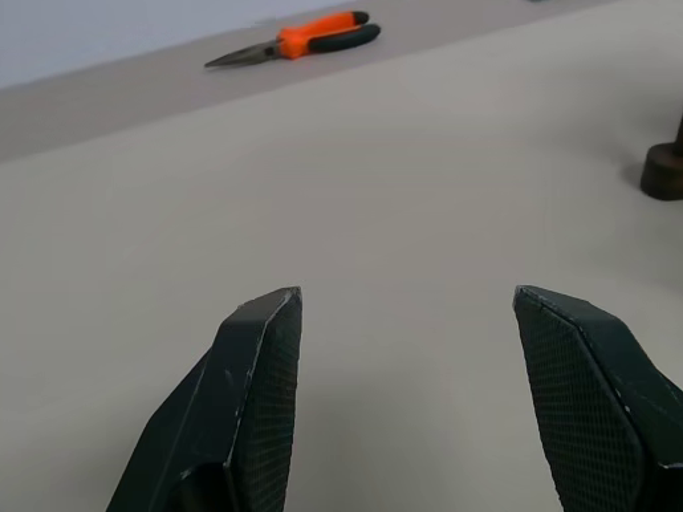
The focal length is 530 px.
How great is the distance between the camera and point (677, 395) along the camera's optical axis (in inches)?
2.47

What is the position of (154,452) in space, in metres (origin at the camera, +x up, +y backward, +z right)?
(-0.023, -0.062, -0.022)

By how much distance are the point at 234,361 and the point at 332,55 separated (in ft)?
1.521

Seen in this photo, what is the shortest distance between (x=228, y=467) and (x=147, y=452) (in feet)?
0.038

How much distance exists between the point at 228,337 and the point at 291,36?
475 mm

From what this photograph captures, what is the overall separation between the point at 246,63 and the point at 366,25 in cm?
12.0

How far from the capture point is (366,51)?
1.575 feet

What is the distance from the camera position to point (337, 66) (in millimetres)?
459

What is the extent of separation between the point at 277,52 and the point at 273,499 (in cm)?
49.1

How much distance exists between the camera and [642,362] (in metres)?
0.067

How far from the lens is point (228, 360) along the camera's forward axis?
7.1cm

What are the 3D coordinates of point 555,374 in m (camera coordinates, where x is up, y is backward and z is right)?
(-0.019, -0.081, 0.034)

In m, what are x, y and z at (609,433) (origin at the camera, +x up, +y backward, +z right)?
(-0.022, -0.064, 0.034)

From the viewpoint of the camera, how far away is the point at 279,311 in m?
0.084

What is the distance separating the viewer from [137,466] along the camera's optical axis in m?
0.061

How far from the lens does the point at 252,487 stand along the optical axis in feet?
0.207

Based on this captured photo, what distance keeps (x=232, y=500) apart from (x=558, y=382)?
51mm

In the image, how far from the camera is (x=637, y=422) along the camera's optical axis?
2.35 inches
